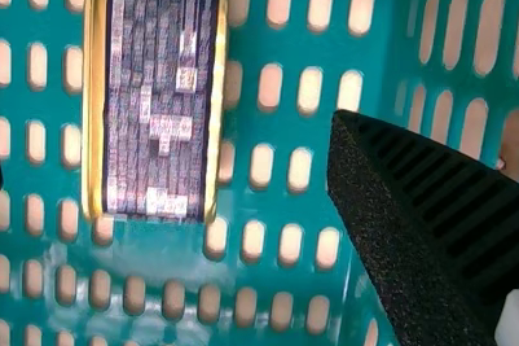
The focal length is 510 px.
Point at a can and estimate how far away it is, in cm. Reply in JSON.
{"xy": [158, 96], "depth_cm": 18.5}
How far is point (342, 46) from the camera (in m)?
0.227
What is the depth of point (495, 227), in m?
0.084
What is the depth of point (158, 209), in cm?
19.5
